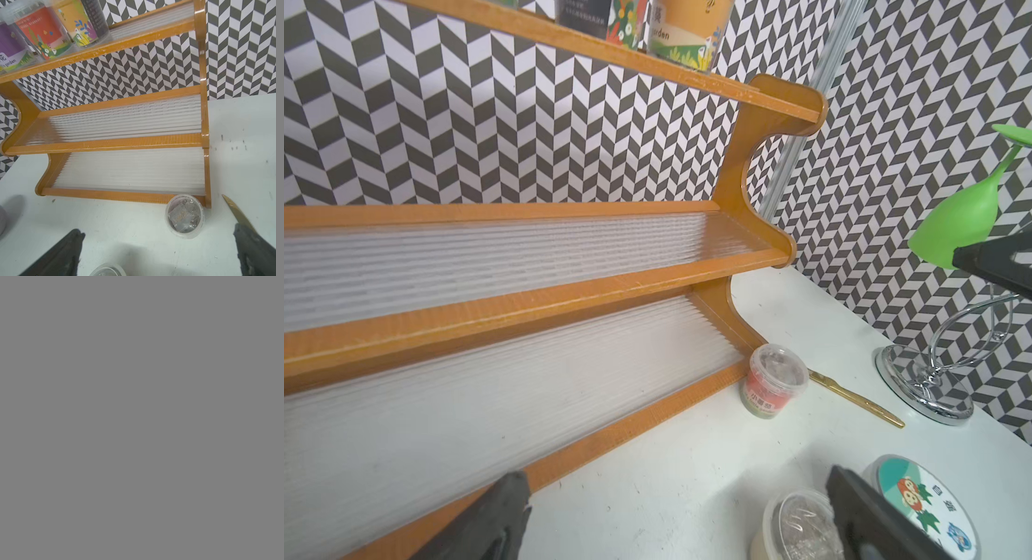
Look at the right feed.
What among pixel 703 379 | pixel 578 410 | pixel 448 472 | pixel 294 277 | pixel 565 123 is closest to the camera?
pixel 294 277

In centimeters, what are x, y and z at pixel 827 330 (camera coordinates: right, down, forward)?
(31.7, 9.0, 58.5)

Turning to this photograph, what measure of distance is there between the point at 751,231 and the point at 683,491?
0.956 ft

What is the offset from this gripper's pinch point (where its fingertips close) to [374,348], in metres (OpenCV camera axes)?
(-0.148, -0.022, 0.068)

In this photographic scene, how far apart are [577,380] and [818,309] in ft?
1.654

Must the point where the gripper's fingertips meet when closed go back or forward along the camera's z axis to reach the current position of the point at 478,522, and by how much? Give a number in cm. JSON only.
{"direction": "back", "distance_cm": 2.4}

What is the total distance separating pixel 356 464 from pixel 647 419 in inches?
9.66

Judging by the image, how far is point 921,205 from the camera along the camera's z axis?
583 mm

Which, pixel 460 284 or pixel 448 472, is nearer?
pixel 460 284

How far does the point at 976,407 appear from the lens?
0.502 meters

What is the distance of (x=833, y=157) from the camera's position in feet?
2.271

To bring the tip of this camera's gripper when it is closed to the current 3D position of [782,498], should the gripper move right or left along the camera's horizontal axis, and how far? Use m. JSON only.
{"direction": "right", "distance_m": 0.103}

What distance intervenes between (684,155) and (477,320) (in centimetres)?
55.9

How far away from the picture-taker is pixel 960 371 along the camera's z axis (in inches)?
22.31

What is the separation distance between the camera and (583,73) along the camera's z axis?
0.469 metres

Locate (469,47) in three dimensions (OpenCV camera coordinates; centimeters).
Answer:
(-22.4, -25.7, 38.4)

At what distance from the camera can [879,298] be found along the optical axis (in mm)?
654

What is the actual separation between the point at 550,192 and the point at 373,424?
1.229 ft

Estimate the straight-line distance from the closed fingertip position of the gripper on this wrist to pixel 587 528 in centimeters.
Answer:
21.5

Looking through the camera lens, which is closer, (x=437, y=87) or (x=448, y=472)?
(x=448, y=472)

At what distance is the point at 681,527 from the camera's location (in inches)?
10.51

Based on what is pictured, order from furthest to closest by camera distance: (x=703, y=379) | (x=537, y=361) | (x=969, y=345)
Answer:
1. (x=969, y=345)
2. (x=703, y=379)
3. (x=537, y=361)

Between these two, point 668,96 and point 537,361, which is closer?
point 537,361

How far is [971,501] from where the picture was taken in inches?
14.56

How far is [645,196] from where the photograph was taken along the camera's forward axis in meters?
0.652

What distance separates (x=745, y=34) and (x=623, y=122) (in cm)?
25.6

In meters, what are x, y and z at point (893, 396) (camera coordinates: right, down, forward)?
(0.365, 0.170, 0.480)
